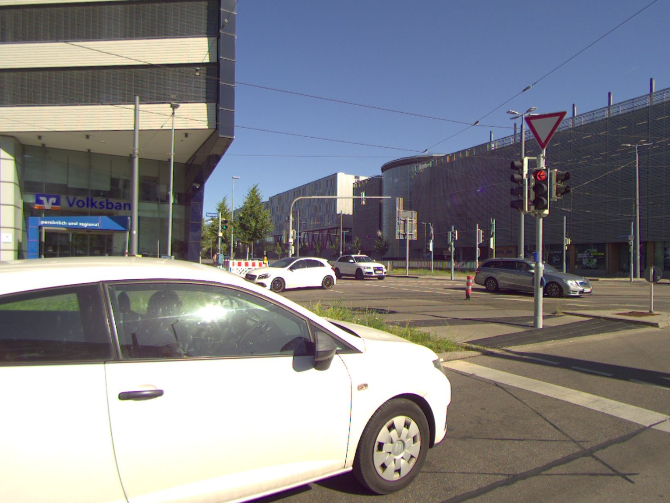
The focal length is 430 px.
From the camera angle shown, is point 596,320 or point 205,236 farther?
point 205,236

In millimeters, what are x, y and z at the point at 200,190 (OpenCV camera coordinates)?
(-9805, -4283, 31236)

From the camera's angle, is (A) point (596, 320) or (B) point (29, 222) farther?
(B) point (29, 222)

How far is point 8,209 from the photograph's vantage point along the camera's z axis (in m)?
26.8

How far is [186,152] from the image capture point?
31267 mm

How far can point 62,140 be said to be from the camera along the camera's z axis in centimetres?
2815

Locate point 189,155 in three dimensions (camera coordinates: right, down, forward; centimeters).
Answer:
(-1142, -724, 3363)

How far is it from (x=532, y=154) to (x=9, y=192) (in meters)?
30.1

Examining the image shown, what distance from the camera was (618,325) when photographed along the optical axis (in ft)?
30.2

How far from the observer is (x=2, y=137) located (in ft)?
86.6

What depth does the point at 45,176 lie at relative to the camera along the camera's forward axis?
96.5 feet

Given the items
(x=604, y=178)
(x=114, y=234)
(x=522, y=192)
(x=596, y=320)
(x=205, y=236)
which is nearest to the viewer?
(x=522, y=192)

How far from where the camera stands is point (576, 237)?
217 feet

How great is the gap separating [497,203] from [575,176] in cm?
1537

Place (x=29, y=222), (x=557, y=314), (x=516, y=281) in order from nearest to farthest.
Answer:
1. (x=557, y=314)
2. (x=516, y=281)
3. (x=29, y=222)

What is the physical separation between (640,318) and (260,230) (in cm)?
2923

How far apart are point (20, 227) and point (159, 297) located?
3294cm

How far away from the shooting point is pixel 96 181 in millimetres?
30877

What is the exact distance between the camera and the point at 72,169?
30.2 meters

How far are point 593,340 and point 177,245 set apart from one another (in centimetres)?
3093

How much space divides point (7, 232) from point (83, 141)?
7162mm

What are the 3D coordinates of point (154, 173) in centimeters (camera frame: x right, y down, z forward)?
(-1380, -573, 3289)

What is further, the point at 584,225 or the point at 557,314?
the point at 584,225
